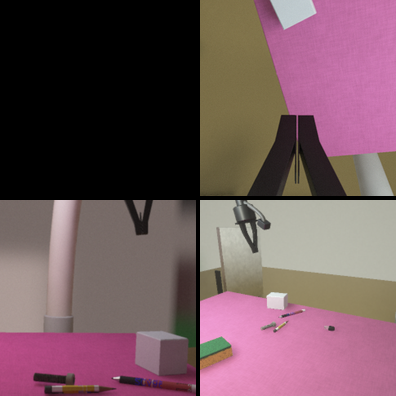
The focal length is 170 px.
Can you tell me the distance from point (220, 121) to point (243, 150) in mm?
381

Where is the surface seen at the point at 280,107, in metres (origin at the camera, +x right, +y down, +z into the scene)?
(-0.145, 0.078, 1.421)

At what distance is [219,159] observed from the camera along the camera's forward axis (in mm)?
1811

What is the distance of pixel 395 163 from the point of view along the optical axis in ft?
5.10

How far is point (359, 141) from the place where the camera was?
15.91 inches

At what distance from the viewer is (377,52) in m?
0.31

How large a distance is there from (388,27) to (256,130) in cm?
143.6

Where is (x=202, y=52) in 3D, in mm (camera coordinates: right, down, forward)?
(-713, -340, 1276)

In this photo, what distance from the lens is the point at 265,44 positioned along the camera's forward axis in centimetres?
119.5

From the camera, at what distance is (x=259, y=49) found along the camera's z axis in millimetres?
1219

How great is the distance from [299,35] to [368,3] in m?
0.12

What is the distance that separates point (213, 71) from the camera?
1.34m

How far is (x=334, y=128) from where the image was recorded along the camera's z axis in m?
0.40

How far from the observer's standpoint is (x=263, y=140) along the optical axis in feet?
5.29

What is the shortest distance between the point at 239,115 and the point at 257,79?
40.4 centimetres

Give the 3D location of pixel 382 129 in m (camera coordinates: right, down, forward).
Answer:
(0.185, 0.070, 0.383)

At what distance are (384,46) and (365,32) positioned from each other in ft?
0.14
